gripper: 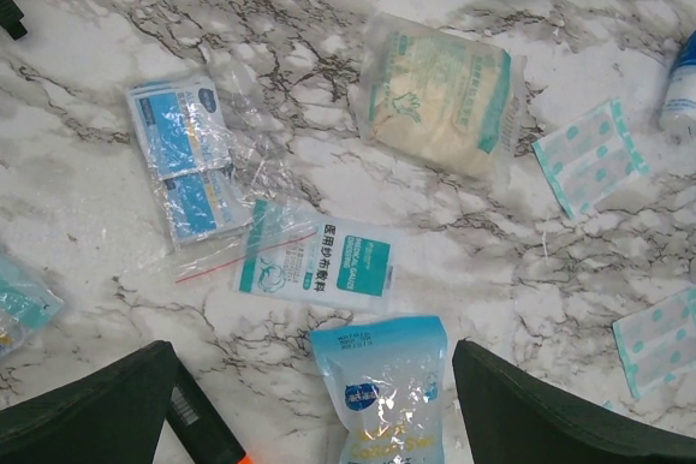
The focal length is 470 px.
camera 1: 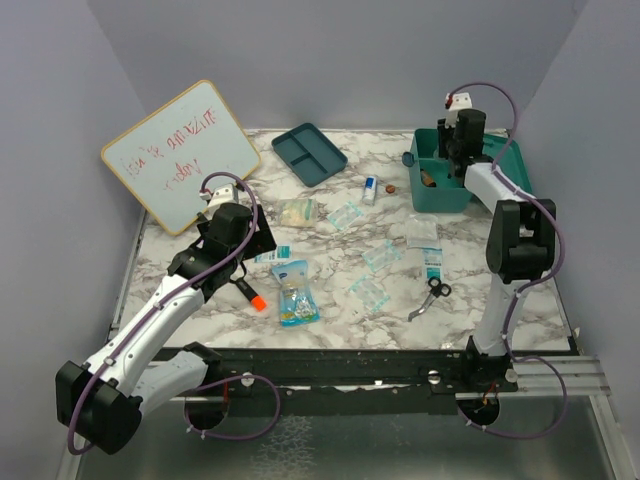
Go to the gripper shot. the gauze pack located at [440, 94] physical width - 12 centimeters
